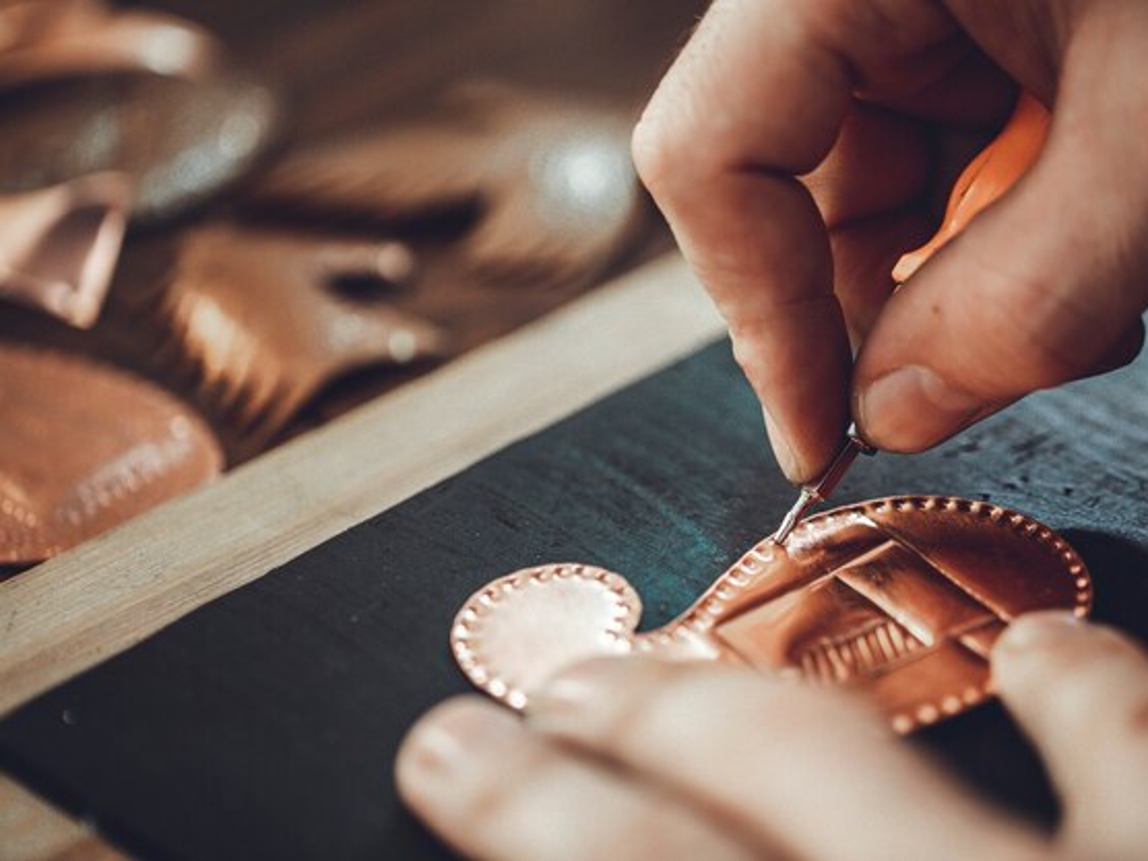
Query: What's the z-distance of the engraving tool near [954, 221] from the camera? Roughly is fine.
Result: 277 mm
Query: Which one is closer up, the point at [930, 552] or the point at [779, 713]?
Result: the point at [779, 713]
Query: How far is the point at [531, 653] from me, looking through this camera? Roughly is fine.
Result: 250 mm
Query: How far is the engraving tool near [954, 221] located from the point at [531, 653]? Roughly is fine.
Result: 84 mm
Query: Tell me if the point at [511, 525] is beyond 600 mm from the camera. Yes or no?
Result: no
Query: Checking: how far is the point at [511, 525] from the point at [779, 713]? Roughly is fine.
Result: 72 mm
